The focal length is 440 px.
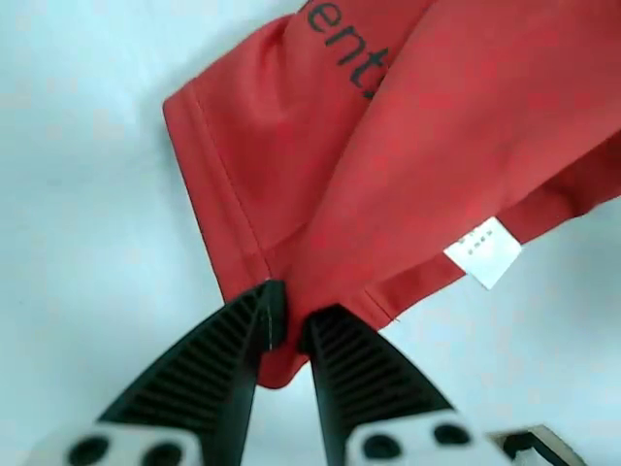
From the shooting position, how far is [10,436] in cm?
27.5

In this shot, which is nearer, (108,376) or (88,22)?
(88,22)

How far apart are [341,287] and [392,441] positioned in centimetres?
5.6

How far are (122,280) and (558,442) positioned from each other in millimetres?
260

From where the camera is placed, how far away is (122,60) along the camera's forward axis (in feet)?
0.653

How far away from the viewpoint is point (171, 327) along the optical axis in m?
0.242

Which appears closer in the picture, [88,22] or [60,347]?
[88,22]

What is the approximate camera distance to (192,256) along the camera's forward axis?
0.746 feet

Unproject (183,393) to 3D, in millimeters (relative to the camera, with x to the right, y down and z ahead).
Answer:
(-25, 31, 87)

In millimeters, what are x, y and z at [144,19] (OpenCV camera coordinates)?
(-73, -94, 193)

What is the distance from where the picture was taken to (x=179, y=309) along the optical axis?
0.238 meters

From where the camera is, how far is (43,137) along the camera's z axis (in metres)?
0.213

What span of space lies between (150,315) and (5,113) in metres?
0.122

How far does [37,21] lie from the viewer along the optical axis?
7.72 inches

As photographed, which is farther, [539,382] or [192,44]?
[539,382]

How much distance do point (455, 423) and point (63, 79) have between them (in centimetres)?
21.6

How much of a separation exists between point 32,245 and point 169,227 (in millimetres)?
76

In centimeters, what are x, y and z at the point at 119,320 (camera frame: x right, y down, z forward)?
(-10.5, 4.7, 24.3)

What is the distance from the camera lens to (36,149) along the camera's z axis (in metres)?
0.215

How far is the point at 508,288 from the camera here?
22.2cm
